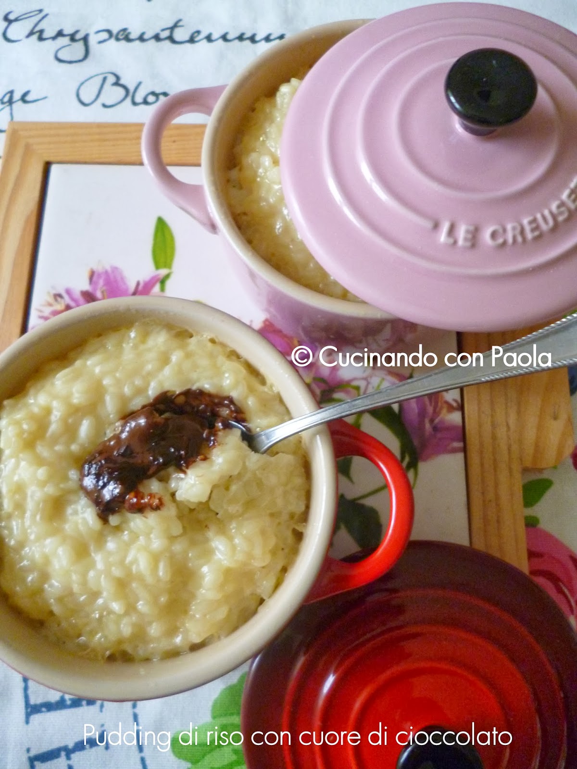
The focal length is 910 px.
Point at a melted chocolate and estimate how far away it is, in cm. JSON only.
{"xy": [154, 448], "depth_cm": 23.9}
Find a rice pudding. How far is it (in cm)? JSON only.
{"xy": [269, 196], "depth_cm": 28.8}
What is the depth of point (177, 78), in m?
0.37
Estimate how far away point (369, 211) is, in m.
0.25
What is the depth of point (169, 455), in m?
0.24
